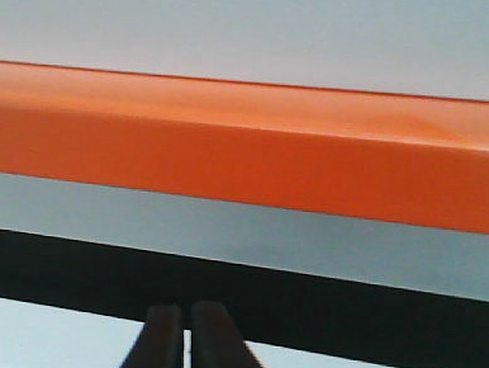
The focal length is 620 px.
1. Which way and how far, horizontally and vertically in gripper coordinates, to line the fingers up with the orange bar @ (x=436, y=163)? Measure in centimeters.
right: 6.2 cm and up: 2.3 cm
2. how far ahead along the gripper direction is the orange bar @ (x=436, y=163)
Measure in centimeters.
~4.4 cm
